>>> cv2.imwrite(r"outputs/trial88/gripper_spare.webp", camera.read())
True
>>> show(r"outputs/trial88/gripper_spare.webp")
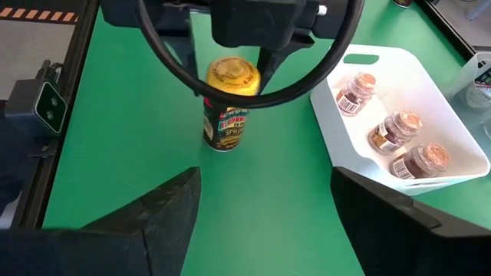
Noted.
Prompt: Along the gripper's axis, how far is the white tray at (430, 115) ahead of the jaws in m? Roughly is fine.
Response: 0.22

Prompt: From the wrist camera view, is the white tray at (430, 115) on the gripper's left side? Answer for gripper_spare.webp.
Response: No

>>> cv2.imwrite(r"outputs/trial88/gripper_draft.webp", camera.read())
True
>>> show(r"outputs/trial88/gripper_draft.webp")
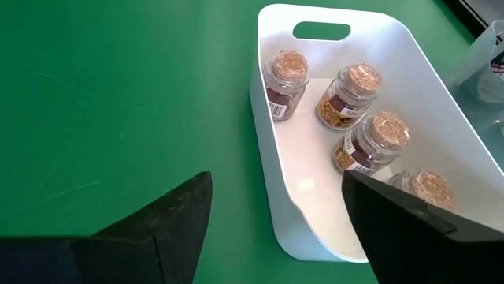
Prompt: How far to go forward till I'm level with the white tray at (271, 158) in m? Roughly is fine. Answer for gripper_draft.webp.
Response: 0.07

